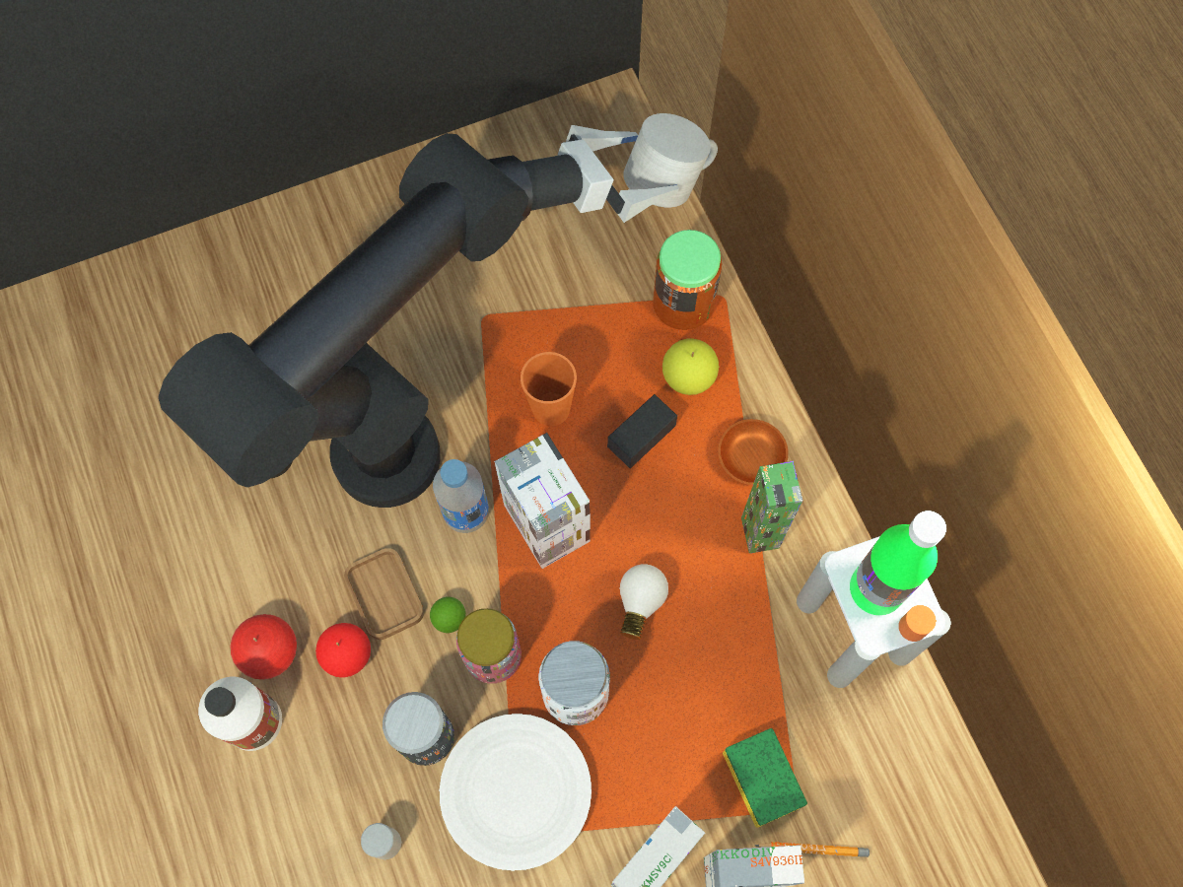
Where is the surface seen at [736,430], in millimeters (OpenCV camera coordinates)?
(182, -17, 1632)

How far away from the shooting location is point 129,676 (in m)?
1.543

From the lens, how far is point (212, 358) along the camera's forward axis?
1.215 meters

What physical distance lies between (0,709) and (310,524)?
0.414m

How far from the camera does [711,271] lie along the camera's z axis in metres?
1.575

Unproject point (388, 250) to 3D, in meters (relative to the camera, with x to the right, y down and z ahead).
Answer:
(-0.214, -0.203, 1.374)

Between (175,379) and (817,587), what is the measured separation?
2.360ft

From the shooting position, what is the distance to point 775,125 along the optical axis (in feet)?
5.997

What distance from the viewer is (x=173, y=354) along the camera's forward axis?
168.6 centimetres

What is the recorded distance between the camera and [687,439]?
164.2cm

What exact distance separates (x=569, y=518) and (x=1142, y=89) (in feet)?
6.784

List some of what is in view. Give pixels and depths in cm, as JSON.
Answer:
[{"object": "can", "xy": [418, 728], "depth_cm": 140.0}, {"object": "sponge", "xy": [764, 778], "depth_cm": 146.3}]

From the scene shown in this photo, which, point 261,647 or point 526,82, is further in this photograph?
point 526,82

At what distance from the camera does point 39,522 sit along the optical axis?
1608 millimetres

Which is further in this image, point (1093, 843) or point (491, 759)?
point (1093, 843)

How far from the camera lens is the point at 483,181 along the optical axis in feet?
4.792

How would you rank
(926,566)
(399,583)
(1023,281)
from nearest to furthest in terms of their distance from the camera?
1. (926,566)
2. (1023,281)
3. (399,583)

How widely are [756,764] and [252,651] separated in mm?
585
